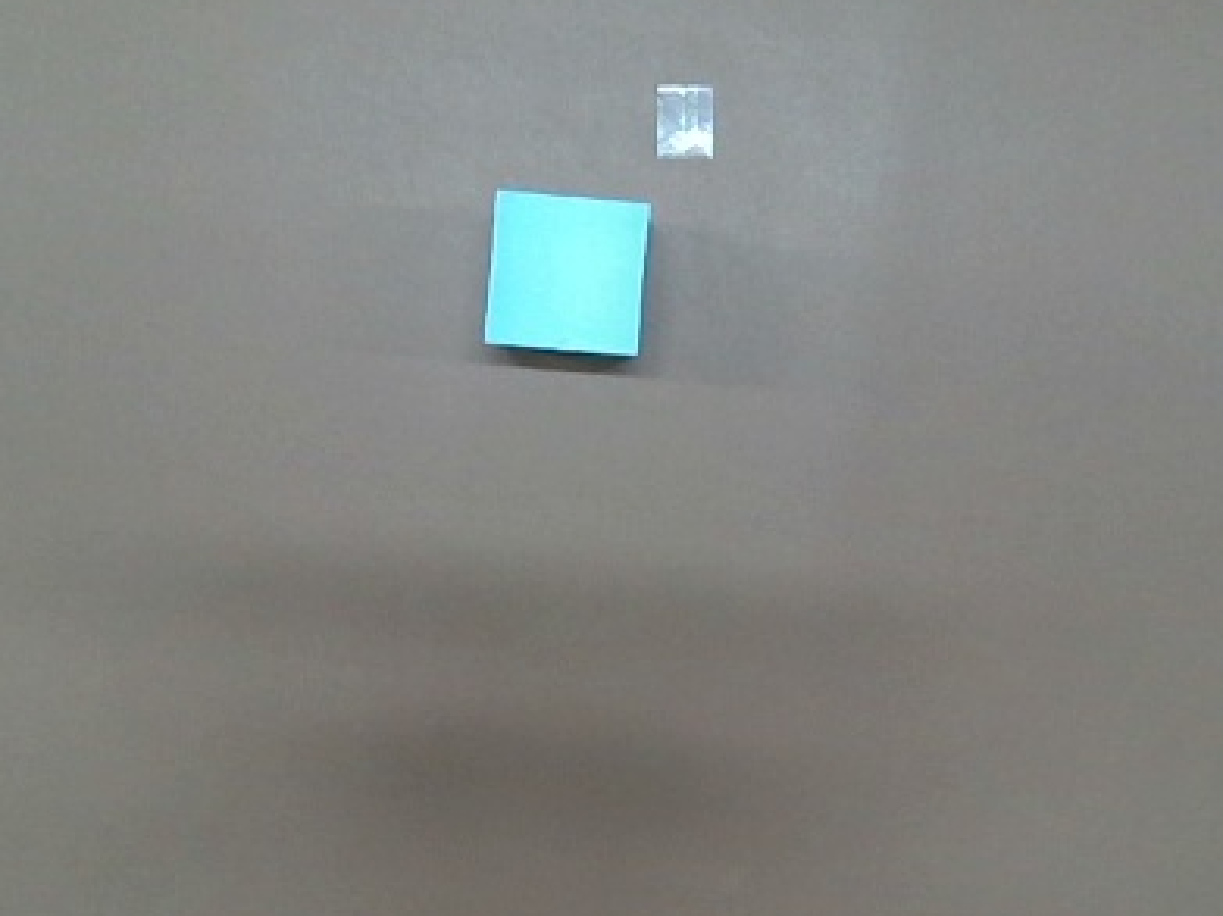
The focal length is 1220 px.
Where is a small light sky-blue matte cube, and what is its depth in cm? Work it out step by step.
Location: (564, 289)
Edge pixels: (561, 349), (573, 199)
Span in pixels = sqrt((573 - 561)^2 + (349 - 199)^2) = 150 px
Physical span: about 5.9 cm
Depth = focal length * physical span / span in pixels = 1220 * 5.9 / 150 = 48.0 cm
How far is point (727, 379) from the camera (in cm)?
54.1
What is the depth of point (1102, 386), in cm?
53.8
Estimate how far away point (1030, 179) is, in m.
0.52
